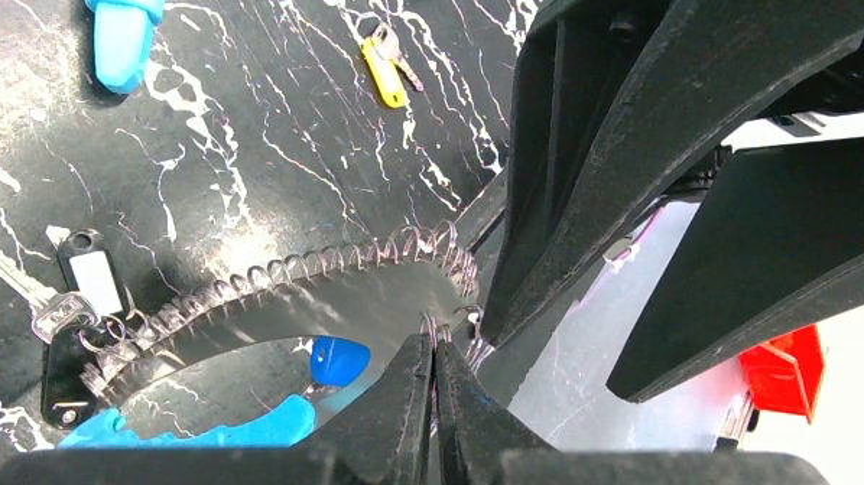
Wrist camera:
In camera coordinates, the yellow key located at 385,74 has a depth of 382 millimeters.
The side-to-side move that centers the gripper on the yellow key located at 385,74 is 36 millimeters left.
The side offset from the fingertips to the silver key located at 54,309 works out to 173 millimeters left.
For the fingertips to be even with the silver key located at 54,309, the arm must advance 71 millimeters.
